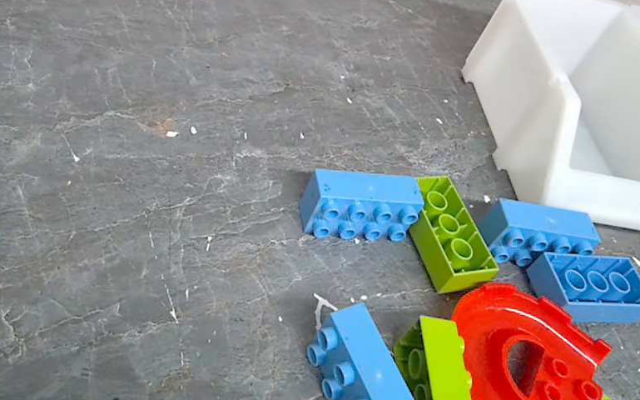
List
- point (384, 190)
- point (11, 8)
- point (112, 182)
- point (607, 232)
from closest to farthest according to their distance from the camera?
point (112, 182)
point (384, 190)
point (11, 8)
point (607, 232)

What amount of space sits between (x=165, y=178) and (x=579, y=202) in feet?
0.871

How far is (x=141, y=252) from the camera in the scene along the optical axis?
0.283 meters

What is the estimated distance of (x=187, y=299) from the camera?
0.909 ft

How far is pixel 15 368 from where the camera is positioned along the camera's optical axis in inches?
9.15

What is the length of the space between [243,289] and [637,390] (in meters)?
0.232

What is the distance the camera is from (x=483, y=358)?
304 millimetres

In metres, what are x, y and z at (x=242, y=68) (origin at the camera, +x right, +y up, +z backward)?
(-0.057, 0.089, -0.393)

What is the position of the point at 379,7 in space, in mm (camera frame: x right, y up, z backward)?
(51, 164, -501)

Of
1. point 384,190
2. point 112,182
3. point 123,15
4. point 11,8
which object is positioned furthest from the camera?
point 123,15

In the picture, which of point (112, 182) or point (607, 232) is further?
point (607, 232)

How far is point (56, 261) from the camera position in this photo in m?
0.264

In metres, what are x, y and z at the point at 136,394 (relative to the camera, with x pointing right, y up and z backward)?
(-0.081, -0.078, -0.244)

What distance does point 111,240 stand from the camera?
0.280 meters

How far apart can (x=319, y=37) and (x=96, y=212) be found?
0.771 feet

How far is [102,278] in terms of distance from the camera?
0.267 metres

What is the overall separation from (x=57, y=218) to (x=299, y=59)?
21.5 cm

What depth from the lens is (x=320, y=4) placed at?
0.476 metres

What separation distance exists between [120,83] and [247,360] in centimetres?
18.5

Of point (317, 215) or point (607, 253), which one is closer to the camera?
point (317, 215)

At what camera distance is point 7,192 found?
0.276 metres

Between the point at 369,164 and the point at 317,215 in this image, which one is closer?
the point at 317,215

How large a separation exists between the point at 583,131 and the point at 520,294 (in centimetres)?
21.3
